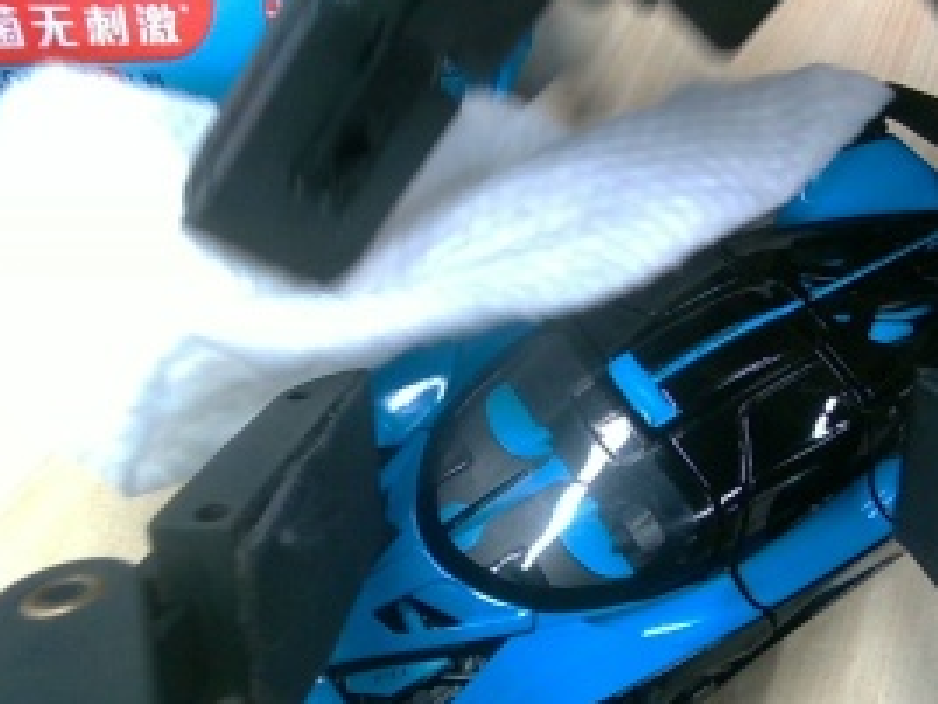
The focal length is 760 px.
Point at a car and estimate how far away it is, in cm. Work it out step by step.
Location: (642, 450)
Edge pixels: (585, 314), (792, 626)
Span in the image = sqrt((792 - 585)^2 + (626 - 314)^2) = 374 px
True span: about 4.9 cm
Distance from the camera = focal length * true span / span in the image = 760 * 4.9 / 374 = 10.0 cm
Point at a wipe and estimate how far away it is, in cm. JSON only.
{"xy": [148, 334], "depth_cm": 11.0}
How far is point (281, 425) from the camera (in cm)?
7.7
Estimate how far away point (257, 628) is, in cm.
6.1
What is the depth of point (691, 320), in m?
0.099
